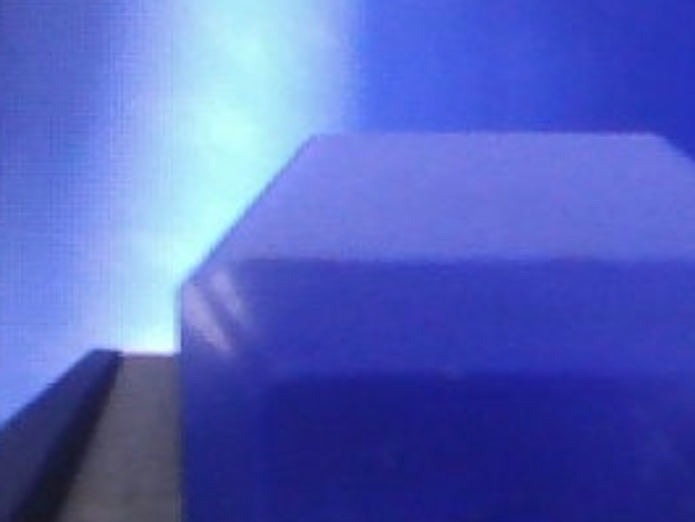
Q: i need the depth for point [14, 439]
(a) 99 millimeters
(b) 57 millimeters
(c) 173 millimeters
A: a
Q: i need the depth for point [402, 447]
(a) 78 millimeters
(b) 142 millimeters
(c) 24 millimeters
(d) 43 millimeters
A: a
Q: i need the depth for point [255, 439]
(a) 21 millimeters
(b) 79 millimeters
(c) 40 millimeters
A: b
Q: i need the depth for point [22, 203]
(a) 177 millimeters
(b) 318 millimeters
A: b
